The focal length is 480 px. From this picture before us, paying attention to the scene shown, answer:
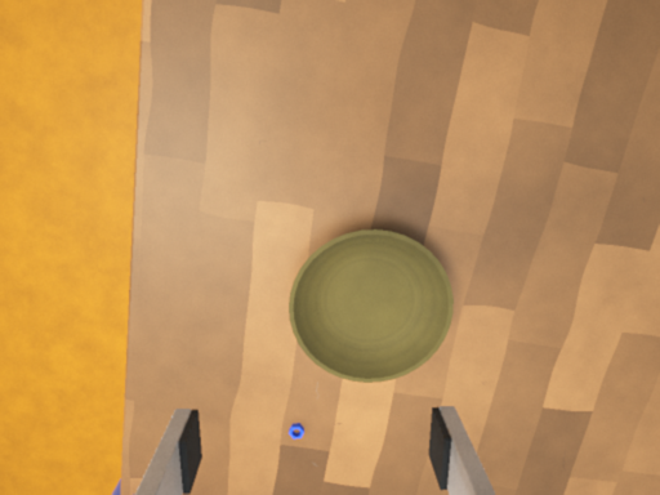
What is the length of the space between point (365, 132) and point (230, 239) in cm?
11.2

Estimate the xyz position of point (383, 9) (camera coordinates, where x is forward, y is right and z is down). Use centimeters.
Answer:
(27.9, 3.1, -13.9)

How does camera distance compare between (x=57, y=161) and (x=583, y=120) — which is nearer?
(x=583, y=120)

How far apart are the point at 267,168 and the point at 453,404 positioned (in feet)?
0.707

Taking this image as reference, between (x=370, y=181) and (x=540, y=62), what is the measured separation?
0.404 ft

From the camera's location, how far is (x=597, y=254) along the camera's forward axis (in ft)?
1.047

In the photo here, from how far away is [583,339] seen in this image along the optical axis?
33.6 centimetres

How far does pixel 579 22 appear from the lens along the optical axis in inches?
11.04

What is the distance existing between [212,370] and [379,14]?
25.9cm

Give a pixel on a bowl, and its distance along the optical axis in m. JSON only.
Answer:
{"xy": [370, 306], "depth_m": 0.325}

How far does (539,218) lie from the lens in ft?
1.025

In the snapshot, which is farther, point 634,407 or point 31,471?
point 31,471

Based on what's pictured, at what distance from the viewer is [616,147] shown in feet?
0.985

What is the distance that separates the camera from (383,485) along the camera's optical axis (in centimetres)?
37.0

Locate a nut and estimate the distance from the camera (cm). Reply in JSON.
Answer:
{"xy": [297, 433], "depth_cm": 35.5}

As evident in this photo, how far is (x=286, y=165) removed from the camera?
0.303 meters

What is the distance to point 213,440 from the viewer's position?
0.358 m

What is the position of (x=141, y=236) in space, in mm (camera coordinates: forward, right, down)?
(316, -125, -7)

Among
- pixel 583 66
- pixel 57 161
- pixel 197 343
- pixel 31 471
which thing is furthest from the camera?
pixel 31 471
